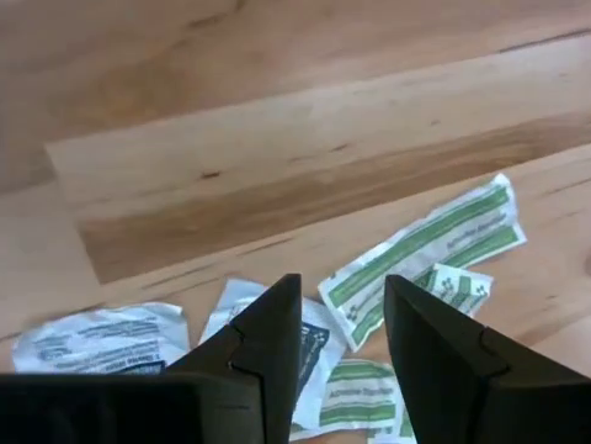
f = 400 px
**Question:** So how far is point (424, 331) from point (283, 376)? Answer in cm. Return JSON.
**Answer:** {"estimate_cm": 3.0}

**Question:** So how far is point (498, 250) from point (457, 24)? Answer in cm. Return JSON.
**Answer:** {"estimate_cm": 9.3}

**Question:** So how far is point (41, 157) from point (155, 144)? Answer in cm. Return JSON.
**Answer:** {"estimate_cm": 2.9}

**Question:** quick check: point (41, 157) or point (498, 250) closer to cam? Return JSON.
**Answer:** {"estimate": "point (41, 157)"}

